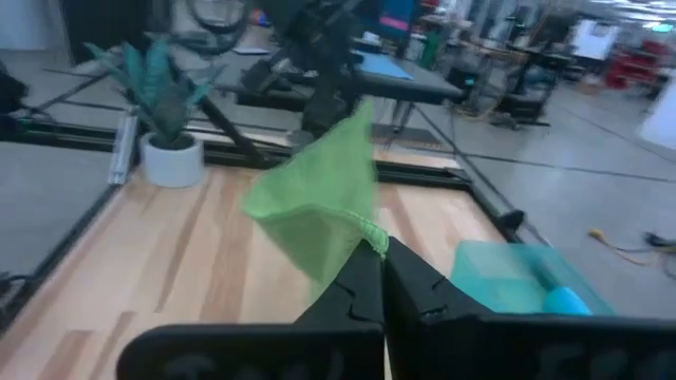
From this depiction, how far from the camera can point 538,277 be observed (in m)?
0.581

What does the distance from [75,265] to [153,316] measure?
0.135 metres

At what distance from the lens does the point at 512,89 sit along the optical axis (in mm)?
4631

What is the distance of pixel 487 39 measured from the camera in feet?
14.462

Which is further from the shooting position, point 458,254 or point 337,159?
point 458,254

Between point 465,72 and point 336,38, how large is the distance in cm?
480.6

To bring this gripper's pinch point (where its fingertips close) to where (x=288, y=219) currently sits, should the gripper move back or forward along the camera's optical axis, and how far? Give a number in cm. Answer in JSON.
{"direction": "forward", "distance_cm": 3.7}

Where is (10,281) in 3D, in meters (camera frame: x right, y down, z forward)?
(-0.349, 0.095, 0.361)

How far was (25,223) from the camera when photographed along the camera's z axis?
145.5cm

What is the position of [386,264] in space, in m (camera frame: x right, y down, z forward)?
(0.012, 0.019, 0.088)

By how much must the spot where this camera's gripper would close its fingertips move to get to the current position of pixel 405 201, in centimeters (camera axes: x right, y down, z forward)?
(13.3, 0.2, 62.9)

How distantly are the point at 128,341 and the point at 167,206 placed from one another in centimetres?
25.1

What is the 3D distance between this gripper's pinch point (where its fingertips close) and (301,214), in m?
0.045

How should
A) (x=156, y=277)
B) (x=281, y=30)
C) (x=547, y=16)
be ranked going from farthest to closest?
(x=547, y=16)
(x=156, y=277)
(x=281, y=30)

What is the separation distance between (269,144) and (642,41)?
219.59 inches

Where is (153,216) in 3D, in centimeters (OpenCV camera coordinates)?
(-29.2, 4.0, 53.7)

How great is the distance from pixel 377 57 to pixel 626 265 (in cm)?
224.4

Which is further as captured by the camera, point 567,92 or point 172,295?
point 567,92

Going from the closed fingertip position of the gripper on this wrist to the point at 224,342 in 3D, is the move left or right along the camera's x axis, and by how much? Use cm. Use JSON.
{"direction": "left", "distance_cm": 2.2}

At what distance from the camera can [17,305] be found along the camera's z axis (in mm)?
367

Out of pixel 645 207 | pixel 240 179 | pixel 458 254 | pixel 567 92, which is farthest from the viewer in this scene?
pixel 567 92

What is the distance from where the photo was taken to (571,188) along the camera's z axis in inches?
127.78

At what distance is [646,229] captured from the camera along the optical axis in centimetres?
278.8

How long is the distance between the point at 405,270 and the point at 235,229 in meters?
0.504

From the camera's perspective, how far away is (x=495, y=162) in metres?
3.475

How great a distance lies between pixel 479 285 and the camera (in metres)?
0.521

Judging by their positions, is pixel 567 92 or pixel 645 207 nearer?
pixel 645 207
